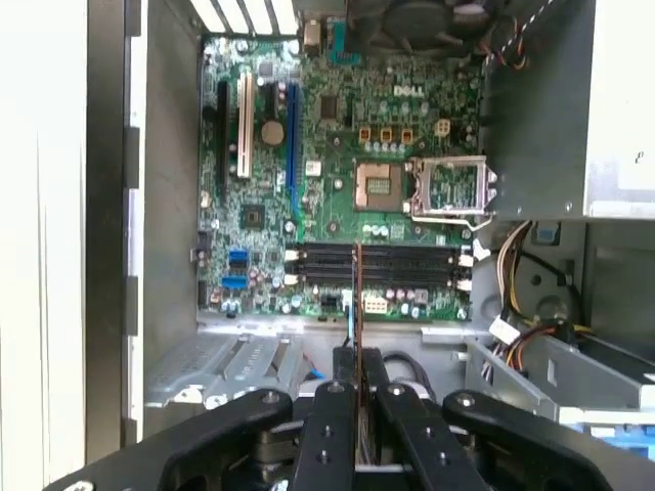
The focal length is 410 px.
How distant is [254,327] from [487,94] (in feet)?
0.986

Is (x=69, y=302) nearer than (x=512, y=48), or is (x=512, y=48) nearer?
(x=512, y=48)

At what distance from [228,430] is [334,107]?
0.309m

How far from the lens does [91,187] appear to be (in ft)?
0.671

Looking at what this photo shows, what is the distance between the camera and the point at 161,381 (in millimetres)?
253

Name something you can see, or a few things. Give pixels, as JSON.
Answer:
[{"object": "ram", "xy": [355, 297]}]

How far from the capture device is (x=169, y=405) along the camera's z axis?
0.228 m

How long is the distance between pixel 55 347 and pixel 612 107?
47.5 cm

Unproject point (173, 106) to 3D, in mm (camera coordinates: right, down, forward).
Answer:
(-118, -109, 305)

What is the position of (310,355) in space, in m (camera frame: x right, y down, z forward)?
(-0.017, 0.100, 0.385)

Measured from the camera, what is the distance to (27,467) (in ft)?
1.277

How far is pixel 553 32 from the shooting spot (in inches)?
9.92

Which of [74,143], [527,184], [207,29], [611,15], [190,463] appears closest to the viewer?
[190,463]

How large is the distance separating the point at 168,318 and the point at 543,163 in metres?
0.288

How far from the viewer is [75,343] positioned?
1.245 ft

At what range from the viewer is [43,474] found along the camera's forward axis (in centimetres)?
38.9

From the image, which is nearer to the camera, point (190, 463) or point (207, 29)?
point (190, 463)

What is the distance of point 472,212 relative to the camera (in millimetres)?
335
